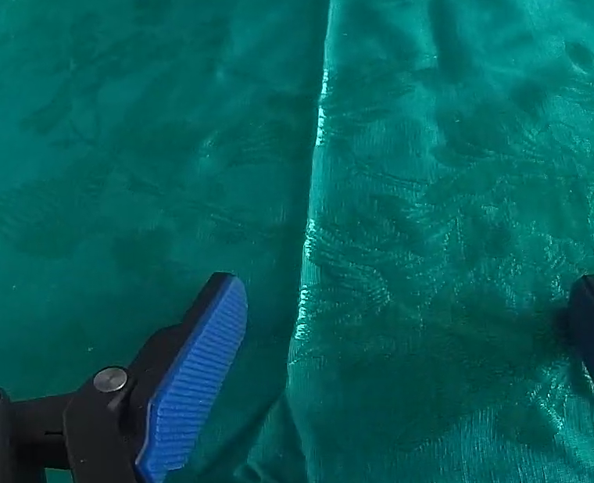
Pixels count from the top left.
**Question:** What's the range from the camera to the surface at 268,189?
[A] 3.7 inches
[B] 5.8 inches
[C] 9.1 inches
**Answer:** B

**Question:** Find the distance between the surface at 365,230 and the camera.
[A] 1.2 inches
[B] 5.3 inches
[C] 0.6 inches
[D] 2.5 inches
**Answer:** B

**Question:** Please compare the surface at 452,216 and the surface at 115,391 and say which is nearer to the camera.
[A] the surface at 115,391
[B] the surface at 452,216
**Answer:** A

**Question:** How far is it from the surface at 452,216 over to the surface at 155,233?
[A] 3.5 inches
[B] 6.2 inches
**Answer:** A

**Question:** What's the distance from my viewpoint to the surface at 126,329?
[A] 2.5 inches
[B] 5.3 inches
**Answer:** B

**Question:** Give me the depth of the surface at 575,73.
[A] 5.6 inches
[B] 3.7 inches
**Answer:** A

